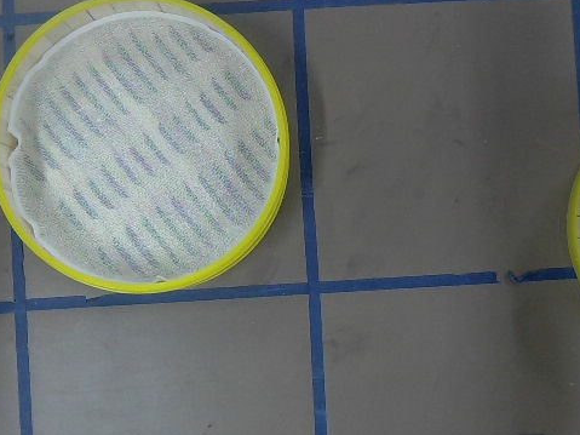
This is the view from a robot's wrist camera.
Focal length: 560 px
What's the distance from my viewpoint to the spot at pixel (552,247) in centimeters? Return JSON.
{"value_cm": 46.7}
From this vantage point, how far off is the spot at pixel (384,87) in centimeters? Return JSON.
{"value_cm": 47.3}
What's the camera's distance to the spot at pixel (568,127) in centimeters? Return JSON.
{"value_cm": 47.2}
